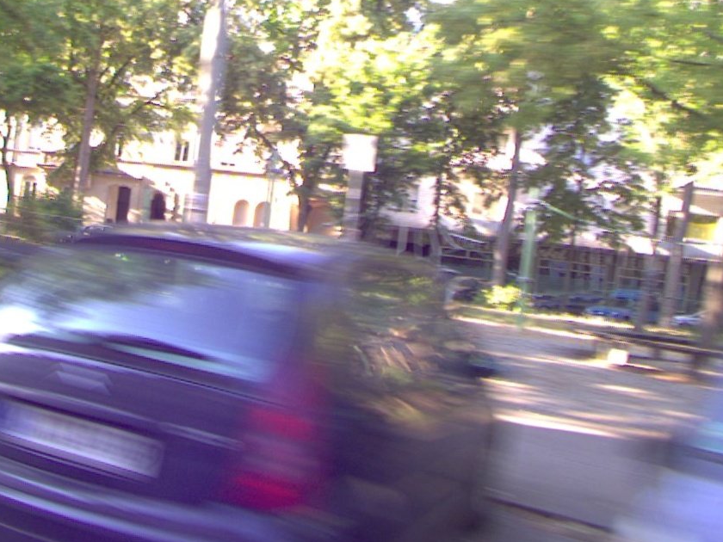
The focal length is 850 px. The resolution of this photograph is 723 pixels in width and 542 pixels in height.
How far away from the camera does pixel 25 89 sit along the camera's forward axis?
871 inches

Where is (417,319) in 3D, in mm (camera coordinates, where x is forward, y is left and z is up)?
(3603, -217, -193)

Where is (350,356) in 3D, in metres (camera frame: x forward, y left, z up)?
(2.83, 0.04, -0.27)

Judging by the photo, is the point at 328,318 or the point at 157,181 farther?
the point at 157,181

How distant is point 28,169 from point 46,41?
123ft

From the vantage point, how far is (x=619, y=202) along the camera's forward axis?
39.6 metres

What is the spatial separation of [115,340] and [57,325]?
21 cm

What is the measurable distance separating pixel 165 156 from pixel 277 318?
161 ft

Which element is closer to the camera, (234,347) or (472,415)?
(234,347)

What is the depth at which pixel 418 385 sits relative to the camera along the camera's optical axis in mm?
3435

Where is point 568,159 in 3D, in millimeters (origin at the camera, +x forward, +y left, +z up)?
(38893, -8846, 4704)

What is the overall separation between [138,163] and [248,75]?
2041 cm

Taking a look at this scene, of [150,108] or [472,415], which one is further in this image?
[150,108]

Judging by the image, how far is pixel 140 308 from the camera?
2890 millimetres

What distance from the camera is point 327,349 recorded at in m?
2.63

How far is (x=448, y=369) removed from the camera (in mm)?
4071

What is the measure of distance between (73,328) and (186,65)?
99.6 ft

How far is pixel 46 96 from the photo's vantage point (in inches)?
953

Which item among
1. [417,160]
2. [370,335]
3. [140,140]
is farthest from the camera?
[140,140]

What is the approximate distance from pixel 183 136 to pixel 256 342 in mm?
48850

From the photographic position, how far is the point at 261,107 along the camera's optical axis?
35702 millimetres

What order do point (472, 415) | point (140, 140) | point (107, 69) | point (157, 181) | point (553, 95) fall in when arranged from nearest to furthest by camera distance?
1. point (472, 415)
2. point (553, 95)
3. point (107, 69)
4. point (140, 140)
5. point (157, 181)

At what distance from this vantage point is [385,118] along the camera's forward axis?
22129 millimetres
